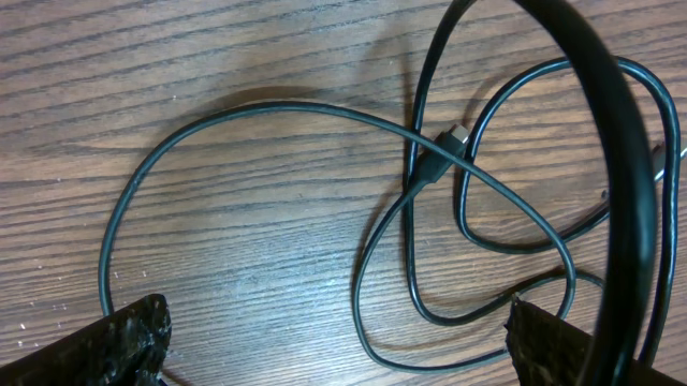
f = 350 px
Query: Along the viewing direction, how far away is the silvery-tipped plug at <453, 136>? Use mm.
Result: approximately 167 mm
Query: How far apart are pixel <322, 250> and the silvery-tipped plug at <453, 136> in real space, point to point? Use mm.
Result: approximately 86 mm
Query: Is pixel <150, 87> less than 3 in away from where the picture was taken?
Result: no
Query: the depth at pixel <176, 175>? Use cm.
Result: approximately 15.7 cm
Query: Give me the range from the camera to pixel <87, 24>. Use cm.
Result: approximately 13.2 cm
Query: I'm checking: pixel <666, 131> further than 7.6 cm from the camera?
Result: yes
